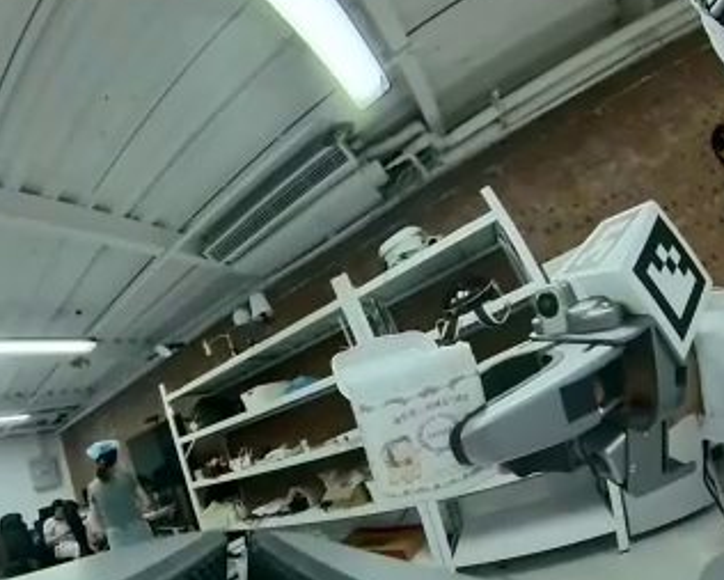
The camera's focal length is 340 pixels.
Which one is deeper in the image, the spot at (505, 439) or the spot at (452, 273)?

The spot at (452, 273).

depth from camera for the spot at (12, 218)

~1.31 m.

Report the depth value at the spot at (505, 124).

~2.57 m.

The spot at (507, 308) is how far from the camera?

~1.98 m.

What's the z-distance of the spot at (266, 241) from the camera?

~2.72 m.

